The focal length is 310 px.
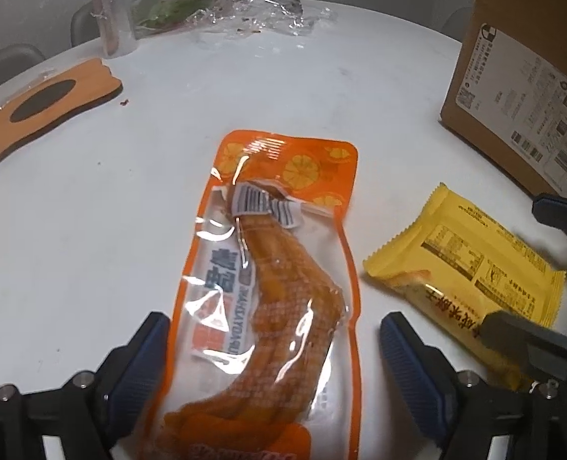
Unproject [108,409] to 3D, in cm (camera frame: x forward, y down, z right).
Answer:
(6.0, 4.7, -4.5)

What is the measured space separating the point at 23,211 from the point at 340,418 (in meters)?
0.23

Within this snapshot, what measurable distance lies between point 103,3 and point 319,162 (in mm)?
395

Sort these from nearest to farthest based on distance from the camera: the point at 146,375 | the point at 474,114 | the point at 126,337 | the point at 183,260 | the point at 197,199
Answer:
the point at 146,375 → the point at 126,337 → the point at 183,260 → the point at 197,199 → the point at 474,114

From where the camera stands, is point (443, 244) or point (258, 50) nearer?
point (443, 244)

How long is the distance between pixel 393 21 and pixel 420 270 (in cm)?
61.0

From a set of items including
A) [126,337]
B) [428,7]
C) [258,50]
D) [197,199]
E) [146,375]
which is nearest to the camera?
[146,375]

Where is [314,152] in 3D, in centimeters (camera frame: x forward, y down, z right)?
(17.0, -4.4, 1.8)

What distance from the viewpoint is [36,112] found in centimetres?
23.7

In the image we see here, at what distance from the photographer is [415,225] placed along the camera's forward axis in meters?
0.14

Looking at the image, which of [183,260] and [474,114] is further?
[474,114]

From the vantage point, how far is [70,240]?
0.480ft

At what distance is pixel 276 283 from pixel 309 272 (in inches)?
0.54

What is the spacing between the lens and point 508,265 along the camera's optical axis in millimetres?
120

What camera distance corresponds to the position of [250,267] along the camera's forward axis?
129 mm

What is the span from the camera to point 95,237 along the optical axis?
0.15 meters

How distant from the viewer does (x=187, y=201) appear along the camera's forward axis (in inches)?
6.53

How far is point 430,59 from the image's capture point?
0.35m

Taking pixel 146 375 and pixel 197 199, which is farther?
pixel 197 199

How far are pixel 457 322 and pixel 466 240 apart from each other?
41 mm

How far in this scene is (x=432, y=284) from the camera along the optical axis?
116mm

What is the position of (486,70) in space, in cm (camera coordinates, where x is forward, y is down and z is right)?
(16.3, -11.4, 14.6)

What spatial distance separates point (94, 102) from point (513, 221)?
0.38 m
